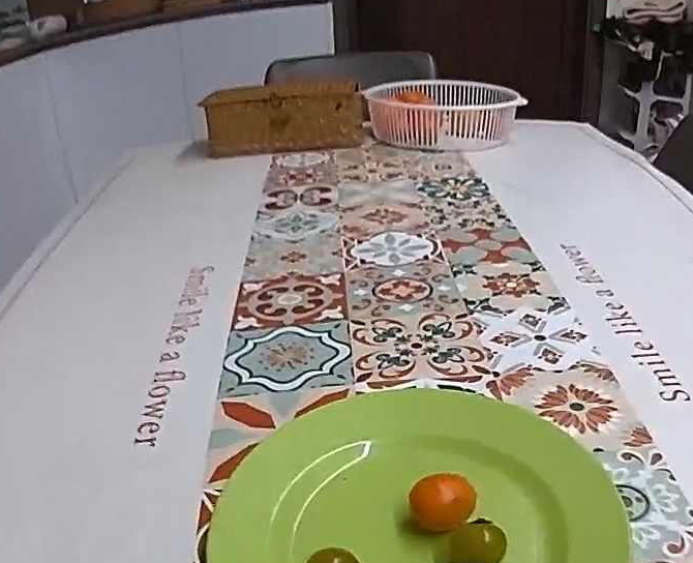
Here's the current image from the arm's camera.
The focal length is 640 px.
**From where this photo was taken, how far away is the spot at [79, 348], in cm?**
Approx. 53.3 cm

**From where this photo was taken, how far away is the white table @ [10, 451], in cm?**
Approx. 41.3 cm

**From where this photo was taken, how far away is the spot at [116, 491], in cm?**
Approx. 37.0 cm

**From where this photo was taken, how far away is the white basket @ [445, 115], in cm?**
Approx. 95.4 cm

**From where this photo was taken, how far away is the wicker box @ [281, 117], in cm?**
Approx. 101.4 cm

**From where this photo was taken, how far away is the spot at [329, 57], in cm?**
Approx. 132.3 cm

